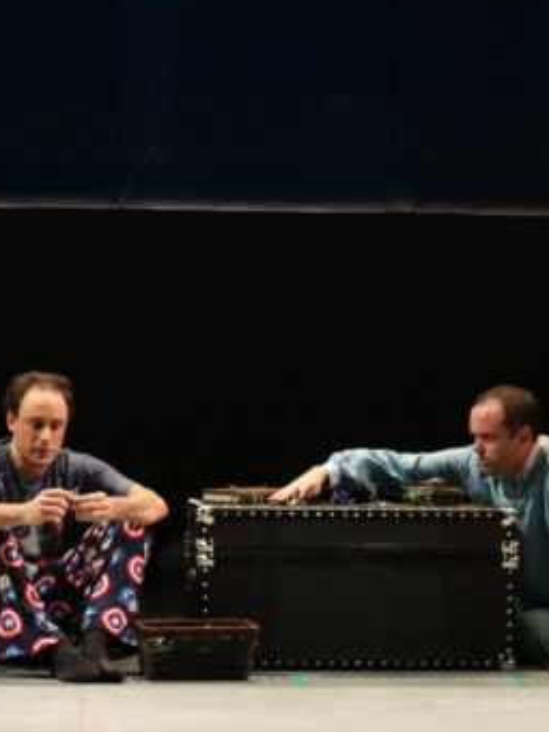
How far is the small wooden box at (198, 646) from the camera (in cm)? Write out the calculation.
Endpoints: (138, 649), (256, 649)
Actual size ~ 30.7 cm
Size in the image = 256 - 138 = 118 px
Focal length ~ 2360 px
Depth = focal length * actual size / size in the image = 2360 * 30.7 / 118 = 614.0 cm
